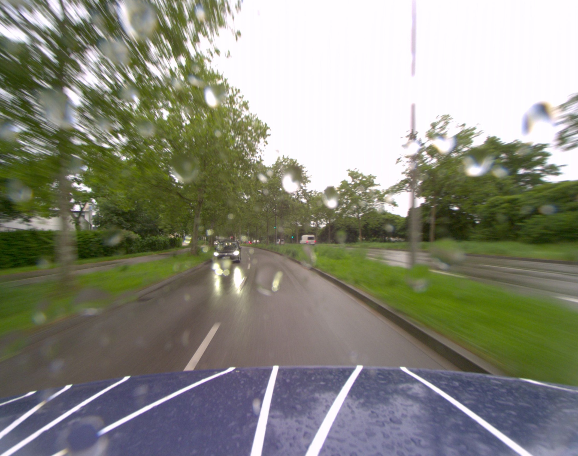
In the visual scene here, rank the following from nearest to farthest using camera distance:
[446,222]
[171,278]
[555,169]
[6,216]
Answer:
[171,278] → [6,216] → [555,169] → [446,222]

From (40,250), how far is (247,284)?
54.3 ft

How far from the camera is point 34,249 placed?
1527 cm

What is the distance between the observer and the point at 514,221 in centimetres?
2531

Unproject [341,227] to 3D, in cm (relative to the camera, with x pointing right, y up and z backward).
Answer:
(1212, 2, -5918)

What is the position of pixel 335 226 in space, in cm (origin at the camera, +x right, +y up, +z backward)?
(1111, 17, -6182)

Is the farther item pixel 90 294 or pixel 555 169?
pixel 555 169

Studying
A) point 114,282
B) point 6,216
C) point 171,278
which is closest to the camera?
point 114,282

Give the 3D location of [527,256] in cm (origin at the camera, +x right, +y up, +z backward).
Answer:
(1251, -157, -1370)

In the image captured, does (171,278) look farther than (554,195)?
No

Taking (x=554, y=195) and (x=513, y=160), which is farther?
(x=513, y=160)

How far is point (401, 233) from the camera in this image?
147 feet

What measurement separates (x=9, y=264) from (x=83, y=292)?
12.4m

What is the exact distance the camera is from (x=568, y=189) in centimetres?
2183

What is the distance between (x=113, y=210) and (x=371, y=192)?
37311mm

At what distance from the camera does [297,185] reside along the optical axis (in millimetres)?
33722

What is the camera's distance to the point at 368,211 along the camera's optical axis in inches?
1642

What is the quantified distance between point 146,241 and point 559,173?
49506 millimetres

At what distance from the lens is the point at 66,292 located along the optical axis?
6.56 meters

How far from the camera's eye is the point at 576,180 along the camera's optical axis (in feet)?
73.9

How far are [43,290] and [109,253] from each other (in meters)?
19.9

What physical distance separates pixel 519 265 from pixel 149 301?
15794mm

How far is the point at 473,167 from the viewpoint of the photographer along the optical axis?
19887 mm
